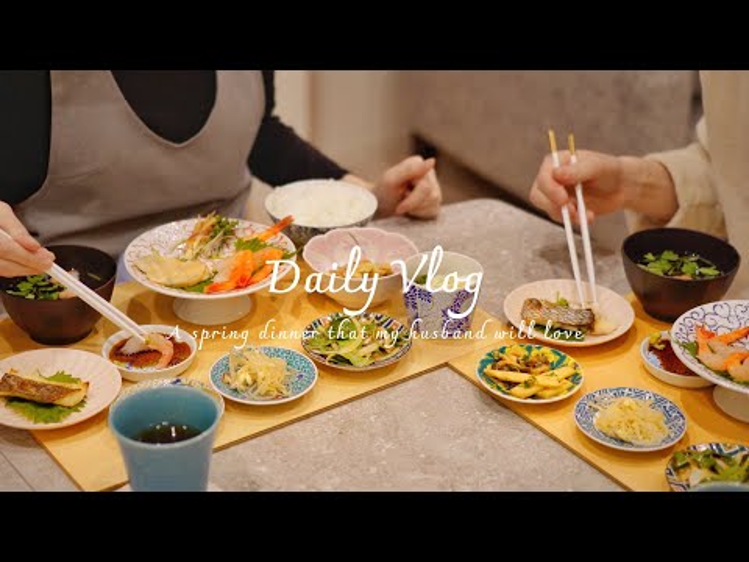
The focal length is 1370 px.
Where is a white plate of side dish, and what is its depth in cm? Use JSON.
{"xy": [568, 314], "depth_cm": 150.3}
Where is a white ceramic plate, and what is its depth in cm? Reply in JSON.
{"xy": [178, 234], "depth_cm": 159.4}
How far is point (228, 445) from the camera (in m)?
1.330
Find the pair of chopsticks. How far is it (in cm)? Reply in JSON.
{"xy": [582, 227], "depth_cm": 161.2}
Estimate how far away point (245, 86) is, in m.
1.856
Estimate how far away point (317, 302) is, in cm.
157.1
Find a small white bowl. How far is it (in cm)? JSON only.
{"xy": [370, 252], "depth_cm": 163.1}
